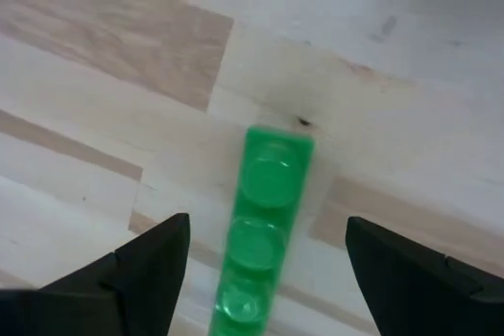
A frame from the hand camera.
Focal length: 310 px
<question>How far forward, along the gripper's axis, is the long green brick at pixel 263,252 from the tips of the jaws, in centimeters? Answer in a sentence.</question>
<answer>The axial distance from the jaws to the long green brick at pixel 263,252 is 2.2 cm.</answer>
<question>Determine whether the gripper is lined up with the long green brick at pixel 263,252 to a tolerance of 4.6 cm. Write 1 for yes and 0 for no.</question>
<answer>1</answer>
